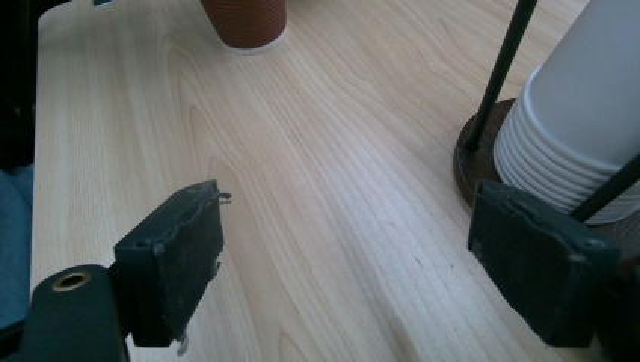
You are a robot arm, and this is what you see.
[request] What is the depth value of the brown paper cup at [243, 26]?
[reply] 27.0 centimeters
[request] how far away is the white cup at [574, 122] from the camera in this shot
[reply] 13.1 centimeters
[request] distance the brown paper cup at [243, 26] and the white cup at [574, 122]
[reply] 24.0 centimeters
